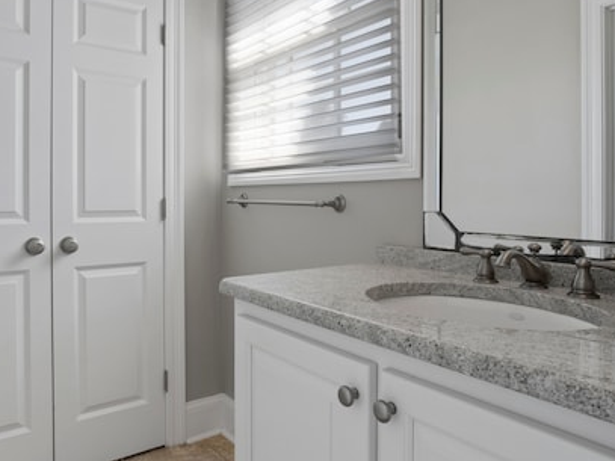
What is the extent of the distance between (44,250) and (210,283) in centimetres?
76

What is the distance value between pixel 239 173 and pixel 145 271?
1.91 feet

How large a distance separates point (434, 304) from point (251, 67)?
1365mm

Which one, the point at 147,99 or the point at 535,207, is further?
the point at 147,99

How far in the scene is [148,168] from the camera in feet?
6.85

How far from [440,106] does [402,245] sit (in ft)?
1.36

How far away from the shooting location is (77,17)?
73.6 inches

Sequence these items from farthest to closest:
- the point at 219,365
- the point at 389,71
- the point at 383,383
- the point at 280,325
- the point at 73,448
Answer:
the point at 219,365
the point at 73,448
the point at 389,71
the point at 280,325
the point at 383,383

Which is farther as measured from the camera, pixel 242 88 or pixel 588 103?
pixel 242 88

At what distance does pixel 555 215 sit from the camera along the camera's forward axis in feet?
3.92

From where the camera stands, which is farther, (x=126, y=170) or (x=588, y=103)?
(x=126, y=170)

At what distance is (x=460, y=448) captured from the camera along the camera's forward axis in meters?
0.74

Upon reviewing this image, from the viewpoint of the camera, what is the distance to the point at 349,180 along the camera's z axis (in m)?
1.68

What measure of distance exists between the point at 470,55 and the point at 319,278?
709mm

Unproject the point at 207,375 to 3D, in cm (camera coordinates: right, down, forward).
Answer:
(-47, 67, 236)

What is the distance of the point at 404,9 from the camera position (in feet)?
4.77

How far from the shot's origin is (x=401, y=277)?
4.22 feet

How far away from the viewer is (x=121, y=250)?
2.04 metres

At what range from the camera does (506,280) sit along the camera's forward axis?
125 cm

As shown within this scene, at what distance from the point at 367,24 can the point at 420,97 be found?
331 millimetres

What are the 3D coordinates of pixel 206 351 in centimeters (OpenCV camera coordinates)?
(-48, 56, 236)

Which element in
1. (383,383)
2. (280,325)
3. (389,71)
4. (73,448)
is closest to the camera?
(383,383)

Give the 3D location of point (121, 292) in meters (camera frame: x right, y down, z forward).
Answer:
(-0.77, 0.25, 2.05)
